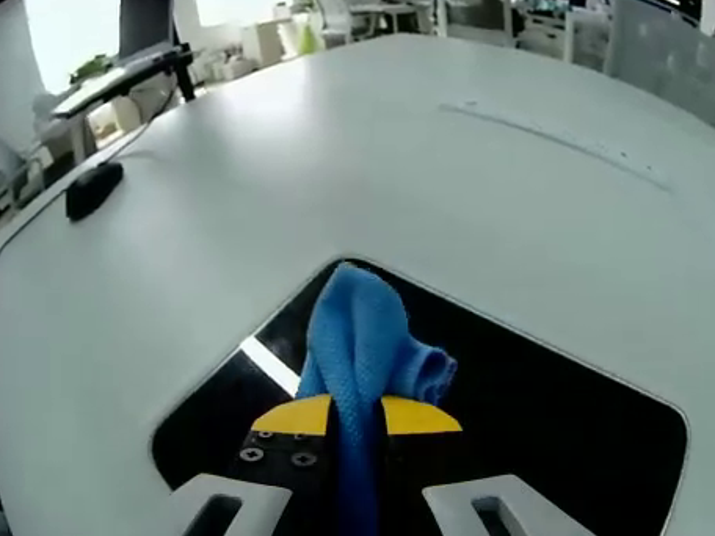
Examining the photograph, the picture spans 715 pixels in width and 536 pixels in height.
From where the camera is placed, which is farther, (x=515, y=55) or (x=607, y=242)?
(x=515, y=55)

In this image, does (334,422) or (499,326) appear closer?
(334,422)

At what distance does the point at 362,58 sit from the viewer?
590mm

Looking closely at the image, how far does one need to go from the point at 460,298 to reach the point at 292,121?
0.974 ft

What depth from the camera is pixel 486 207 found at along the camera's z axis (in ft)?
0.717

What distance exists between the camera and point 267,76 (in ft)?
1.839

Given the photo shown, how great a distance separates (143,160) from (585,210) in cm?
48.2

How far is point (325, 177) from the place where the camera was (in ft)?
0.853

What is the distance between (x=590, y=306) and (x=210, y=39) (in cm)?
514.5

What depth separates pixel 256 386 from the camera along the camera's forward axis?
139 mm

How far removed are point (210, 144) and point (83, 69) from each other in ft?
8.485

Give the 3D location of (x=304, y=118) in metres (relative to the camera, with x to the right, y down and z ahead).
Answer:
(-0.060, -0.176, 0.360)

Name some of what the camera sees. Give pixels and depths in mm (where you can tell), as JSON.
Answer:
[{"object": "blue cleaning cloth", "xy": [362, 337], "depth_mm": 118}, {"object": "dark mirror", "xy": [555, 416]}]

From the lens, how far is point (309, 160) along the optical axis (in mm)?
283

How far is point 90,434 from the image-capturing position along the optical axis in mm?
119

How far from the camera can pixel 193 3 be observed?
9.966ft

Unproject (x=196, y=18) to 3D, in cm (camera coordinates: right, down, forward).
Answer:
(-217.0, -343.0, 319.5)

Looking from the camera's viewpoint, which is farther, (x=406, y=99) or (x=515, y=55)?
(x=515, y=55)
